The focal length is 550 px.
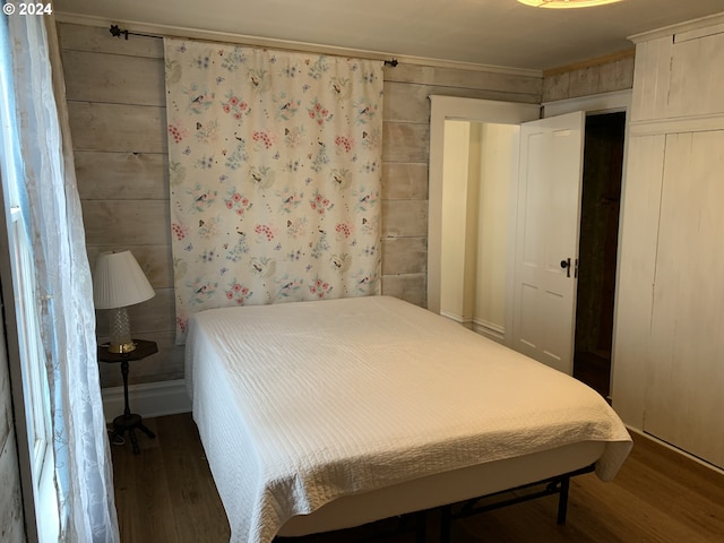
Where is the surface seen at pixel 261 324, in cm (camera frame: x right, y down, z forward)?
(-55, 29, 303)

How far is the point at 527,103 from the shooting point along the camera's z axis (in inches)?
166

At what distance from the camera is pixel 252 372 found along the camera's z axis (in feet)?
7.48

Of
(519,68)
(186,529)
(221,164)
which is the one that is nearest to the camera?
(186,529)

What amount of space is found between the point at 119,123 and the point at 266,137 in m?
0.84

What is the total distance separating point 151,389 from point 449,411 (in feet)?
7.12

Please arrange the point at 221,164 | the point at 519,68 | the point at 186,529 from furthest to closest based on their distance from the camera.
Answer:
the point at 519,68, the point at 221,164, the point at 186,529

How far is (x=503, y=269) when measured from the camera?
16.3ft

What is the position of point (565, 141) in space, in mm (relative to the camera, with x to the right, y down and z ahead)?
(1389, -886, 3754)

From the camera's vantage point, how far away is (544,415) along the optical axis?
1.97 metres

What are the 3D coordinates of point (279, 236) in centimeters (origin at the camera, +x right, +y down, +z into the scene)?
(-53, -22, 354)

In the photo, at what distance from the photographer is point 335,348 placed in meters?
2.63

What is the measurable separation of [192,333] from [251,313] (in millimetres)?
347

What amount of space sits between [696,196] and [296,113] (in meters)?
2.34

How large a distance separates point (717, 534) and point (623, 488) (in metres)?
0.43

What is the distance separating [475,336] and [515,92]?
2205mm

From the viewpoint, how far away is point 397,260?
156 inches

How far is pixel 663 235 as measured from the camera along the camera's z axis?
3.09 metres

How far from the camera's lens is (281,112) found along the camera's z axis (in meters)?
3.44

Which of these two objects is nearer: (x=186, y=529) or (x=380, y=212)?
(x=186, y=529)

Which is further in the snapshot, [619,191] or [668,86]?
[619,191]

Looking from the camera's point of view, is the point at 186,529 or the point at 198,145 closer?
the point at 186,529

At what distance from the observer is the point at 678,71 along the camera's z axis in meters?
2.96
